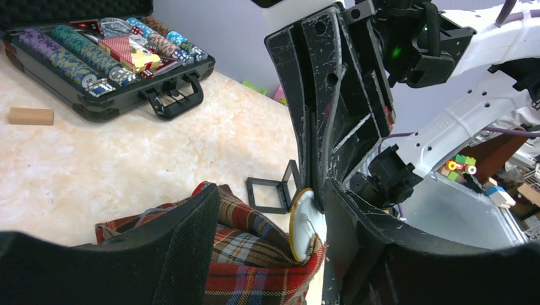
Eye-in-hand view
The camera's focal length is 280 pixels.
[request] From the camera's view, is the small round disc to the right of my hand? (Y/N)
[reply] Y.
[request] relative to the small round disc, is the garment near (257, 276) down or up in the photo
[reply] down
